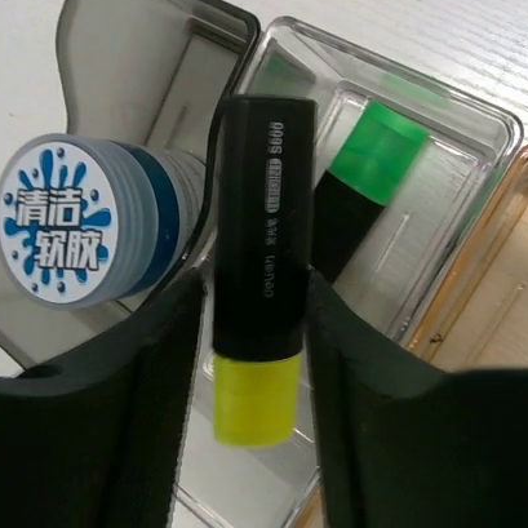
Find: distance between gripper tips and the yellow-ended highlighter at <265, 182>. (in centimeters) Around 3.1 centimeters.
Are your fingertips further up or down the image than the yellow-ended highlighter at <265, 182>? Down.
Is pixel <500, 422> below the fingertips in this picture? Yes.
